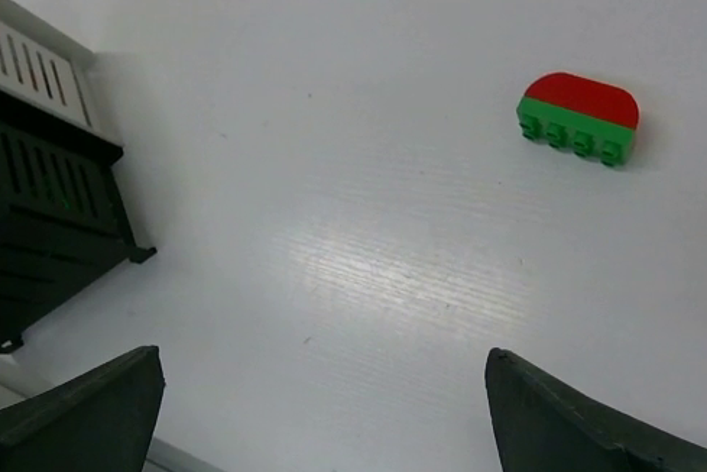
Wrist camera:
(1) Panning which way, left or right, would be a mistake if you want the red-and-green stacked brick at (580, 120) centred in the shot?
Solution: left
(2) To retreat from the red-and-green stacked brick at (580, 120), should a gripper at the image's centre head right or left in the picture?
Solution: left
